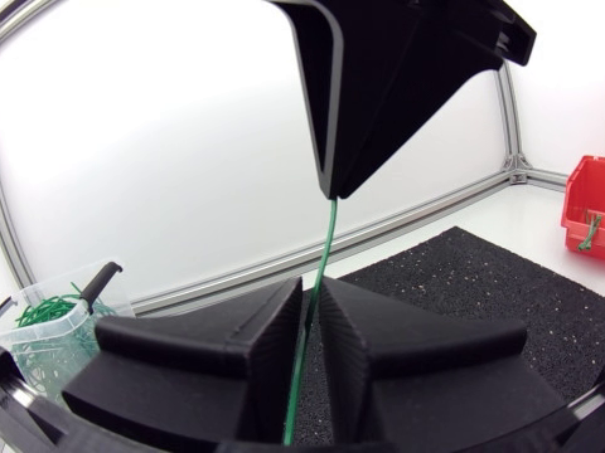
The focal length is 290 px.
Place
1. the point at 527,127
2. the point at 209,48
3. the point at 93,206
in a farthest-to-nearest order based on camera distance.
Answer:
the point at 527,127, the point at 93,206, the point at 209,48

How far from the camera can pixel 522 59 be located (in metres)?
0.085

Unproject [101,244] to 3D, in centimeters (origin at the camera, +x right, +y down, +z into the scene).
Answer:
(-42.5, 4.7, 49.7)

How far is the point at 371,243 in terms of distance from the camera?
0.585 meters

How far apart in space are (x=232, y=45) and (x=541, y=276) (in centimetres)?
65.6

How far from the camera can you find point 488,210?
1.869 ft

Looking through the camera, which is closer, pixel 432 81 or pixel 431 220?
pixel 432 81

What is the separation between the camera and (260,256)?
58.7cm

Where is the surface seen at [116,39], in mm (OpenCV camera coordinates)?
(-376, -361, 386)

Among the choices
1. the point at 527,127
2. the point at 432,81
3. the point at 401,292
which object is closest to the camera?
the point at 432,81

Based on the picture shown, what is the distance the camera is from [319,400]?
0.264 metres

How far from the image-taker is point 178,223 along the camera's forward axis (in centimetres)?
52.8

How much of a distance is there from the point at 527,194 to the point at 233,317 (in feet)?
2.617

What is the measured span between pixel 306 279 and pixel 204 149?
313 millimetres

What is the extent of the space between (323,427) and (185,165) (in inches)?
18.78

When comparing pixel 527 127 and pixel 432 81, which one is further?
pixel 527 127

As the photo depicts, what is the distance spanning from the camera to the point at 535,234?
416 mm

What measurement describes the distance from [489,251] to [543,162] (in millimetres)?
441

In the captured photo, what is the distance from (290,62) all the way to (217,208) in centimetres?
32.0

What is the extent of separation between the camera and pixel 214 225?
0.548 metres

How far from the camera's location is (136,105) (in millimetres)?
442

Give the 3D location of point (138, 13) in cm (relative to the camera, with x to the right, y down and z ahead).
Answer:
(-33.6, -41.6, 37.9)

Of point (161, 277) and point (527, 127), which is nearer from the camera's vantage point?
point (161, 277)
